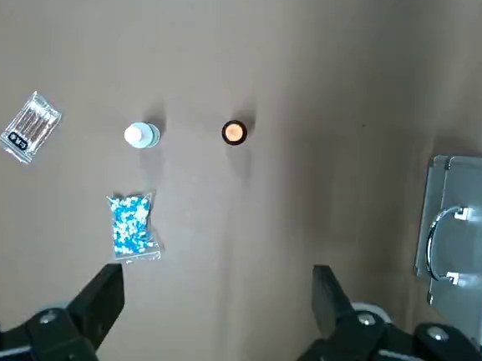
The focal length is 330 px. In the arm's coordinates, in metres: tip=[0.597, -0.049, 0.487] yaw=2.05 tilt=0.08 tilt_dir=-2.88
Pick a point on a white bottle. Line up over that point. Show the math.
White bottle: at (141, 135)
Spot straight below the gripper: (233, 177)
Error right in the picture: about -0.154 m
Error up in the picture: about 0.081 m
Picture right, in the arm's axes = (cos(yaw), sin(yaw)) = (cos(2.05), sin(2.05)) = (-0.461, 0.887)
Picture up, in the arm's axes = (-sin(yaw), cos(yaw)) = (-0.887, -0.461)
Move = error right * picture right + error up * picture up = -0.154 * (-0.461, 0.887) + 0.081 * (-0.887, -0.461) = (-0.001, -0.174) m
New position = tip + move = (0.597, -0.049) + (-0.001, -0.174) = (0.596, -0.223) m
Length of the move = sqrt((-0.001)^2 + (-0.174)^2) = 0.174 m
Lined up to begin with (within 0.02 m)? 0.174 >= 0.02, so no
